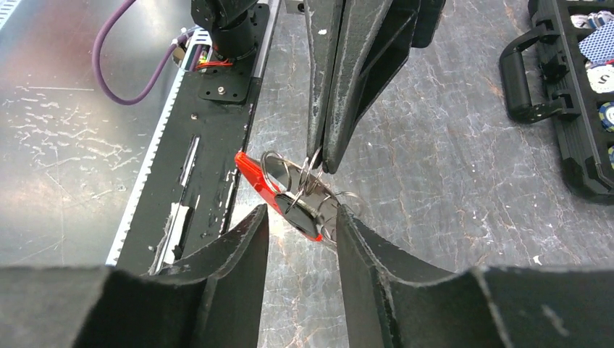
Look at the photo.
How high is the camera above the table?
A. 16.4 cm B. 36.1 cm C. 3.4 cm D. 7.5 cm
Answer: B
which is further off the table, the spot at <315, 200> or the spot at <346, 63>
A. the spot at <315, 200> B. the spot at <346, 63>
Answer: B
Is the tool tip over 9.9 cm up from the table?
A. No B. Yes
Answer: B
